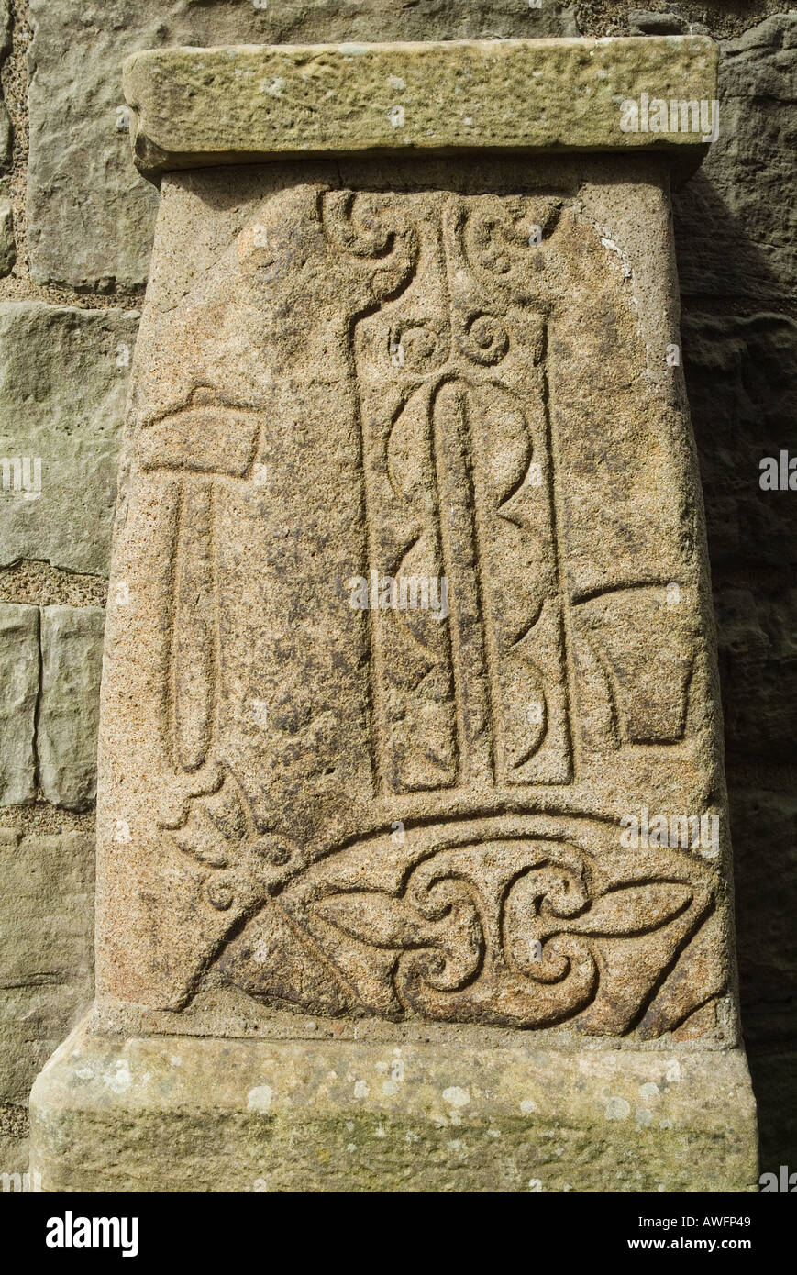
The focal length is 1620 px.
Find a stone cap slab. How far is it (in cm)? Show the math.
Location: (420, 97)
Edges: (134, 107), (715, 87)
Span in pixels = sqrt((715 - 134)**2 + (107 - 87)**2) = 581 px
Actual span ~ 55.5 cm
Distance from the camera = focal length * actual span / span in pixels = 1620 * 55.5 / 581 = 154.8 cm
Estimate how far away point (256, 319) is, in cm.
157.9
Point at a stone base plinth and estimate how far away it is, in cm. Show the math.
Location: (388, 1117)
Edges: (31, 1112), (750, 1122)
Span in pixels = sqrt((750 - 31)**2 + (1122 - 1112)**2) = 719 px
Actual span ~ 68.0 cm
Distance from the camera = focal length * actual span / span in pixels = 1620 * 68.0 / 719 = 153.2 cm
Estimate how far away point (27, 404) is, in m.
1.841
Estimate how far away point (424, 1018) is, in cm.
156.2
